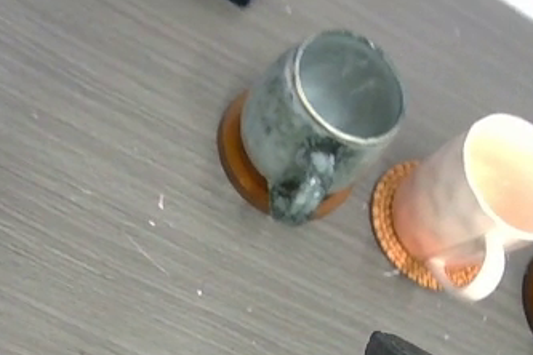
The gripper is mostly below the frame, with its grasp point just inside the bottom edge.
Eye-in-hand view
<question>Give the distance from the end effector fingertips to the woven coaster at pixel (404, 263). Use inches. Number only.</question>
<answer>14.0</answer>
